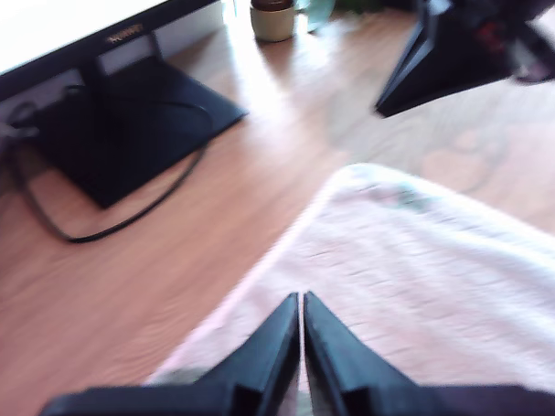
Could you work out the distance between the spot at pixel (227, 313) and the spot at pixel (210, 85) in centimeters? Leave out the unit.
Answer:
29.7
Now find how far the spot at pixel (146, 269) is from the spot at pixel (213, 271). Answer in centimeters. Leave out the unit.
Answer:
5.3
What is the depth value of the spot at pixel (210, 85) in centimeters? Leave out the unit.
Answer:
49.3
Could you work out the distance between the spot at pixel (180, 380) and the spot at pixel (502, 247) in centimeters? Leave out the unit.
Answer:
25.8
Find the depth of the spot at pixel (227, 313). Answer in centimeters. Leave out the unit.
Answer:
29.8
Which has the larger depth value, the spot at pixel (180, 380) or the spot at pixel (429, 268)?
Answer:
spot at pixel (429, 268)
